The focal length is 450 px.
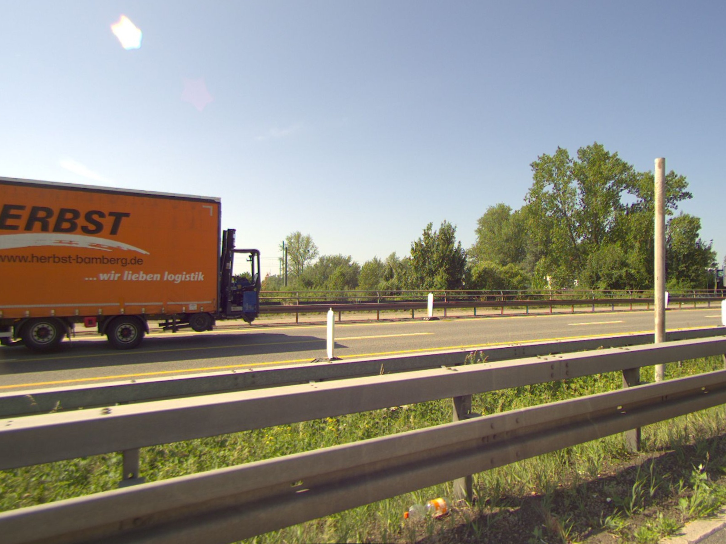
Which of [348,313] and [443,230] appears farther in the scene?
[443,230]

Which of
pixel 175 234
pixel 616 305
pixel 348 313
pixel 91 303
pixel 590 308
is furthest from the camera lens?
pixel 616 305

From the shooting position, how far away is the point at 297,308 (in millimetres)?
18360

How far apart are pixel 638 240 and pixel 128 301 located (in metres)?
50.5

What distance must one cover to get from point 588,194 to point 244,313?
51443mm

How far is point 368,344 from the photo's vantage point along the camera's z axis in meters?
12.7

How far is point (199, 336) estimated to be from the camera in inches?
509

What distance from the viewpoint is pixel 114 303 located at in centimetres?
1151

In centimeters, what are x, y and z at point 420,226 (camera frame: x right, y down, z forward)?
(436, -331, 3390)

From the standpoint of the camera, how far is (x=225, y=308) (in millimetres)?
12885

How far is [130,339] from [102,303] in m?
2.07

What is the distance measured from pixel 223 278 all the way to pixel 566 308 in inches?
833

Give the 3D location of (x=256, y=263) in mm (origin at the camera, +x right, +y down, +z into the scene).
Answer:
(-3405, -258, 14241)

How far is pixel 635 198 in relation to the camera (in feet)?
165

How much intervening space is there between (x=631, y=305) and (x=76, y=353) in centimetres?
3224

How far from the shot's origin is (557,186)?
5722 centimetres

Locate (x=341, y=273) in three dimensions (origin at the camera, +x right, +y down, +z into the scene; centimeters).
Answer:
(-362, 26, 7375)

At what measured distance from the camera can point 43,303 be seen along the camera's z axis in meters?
10.7

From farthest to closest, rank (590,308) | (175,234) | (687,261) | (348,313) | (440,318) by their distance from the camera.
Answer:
(687,261), (590,308), (348,313), (440,318), (175,234)

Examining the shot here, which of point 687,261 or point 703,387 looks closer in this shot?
point 703,387

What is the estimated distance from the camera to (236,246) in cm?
1308

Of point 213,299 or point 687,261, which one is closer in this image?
point 213,299

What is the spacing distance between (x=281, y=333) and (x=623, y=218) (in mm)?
45562
